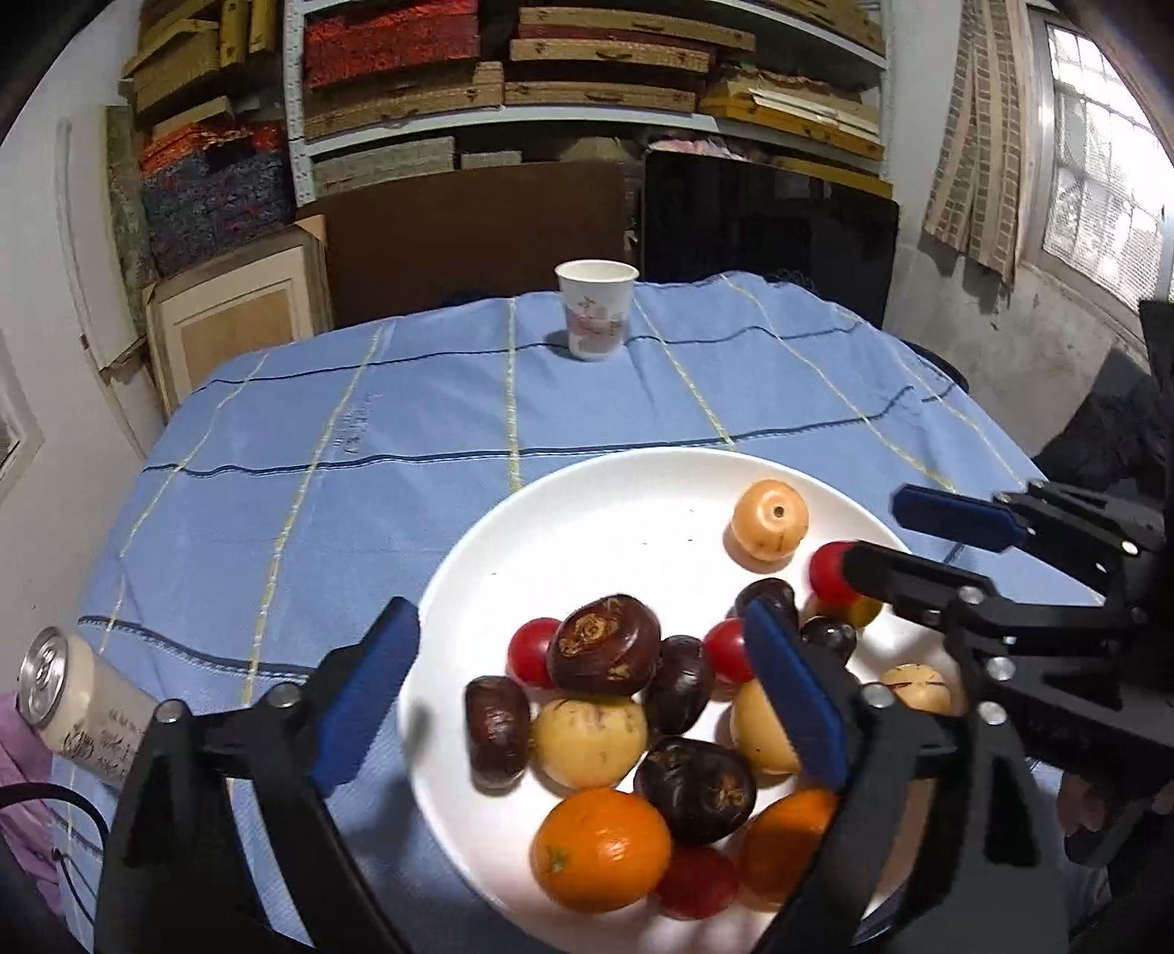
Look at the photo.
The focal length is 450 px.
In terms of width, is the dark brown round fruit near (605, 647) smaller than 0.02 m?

no

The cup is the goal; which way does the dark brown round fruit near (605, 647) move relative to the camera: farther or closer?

farther

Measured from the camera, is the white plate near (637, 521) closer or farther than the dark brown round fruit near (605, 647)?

farther

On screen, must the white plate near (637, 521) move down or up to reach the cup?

up

